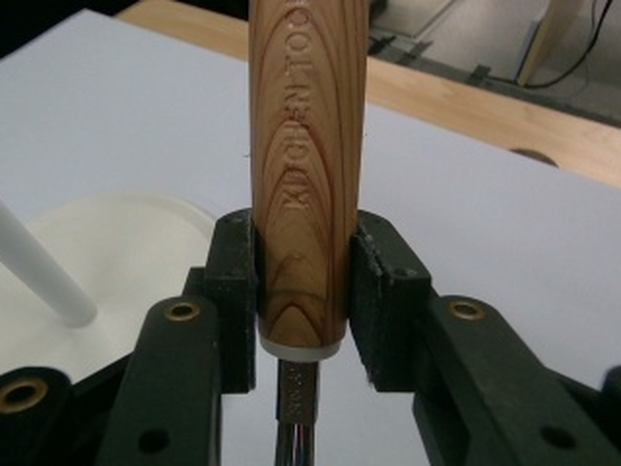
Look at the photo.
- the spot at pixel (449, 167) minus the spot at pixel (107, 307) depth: 2.8 inches
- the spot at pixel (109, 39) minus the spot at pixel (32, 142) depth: 4.3 inches
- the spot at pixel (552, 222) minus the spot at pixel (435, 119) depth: -3.9 inches
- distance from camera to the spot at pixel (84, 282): 10.7 inches
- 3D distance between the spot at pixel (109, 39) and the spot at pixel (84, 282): 14.3 inches
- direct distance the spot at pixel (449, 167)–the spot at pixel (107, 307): 10.4 inches
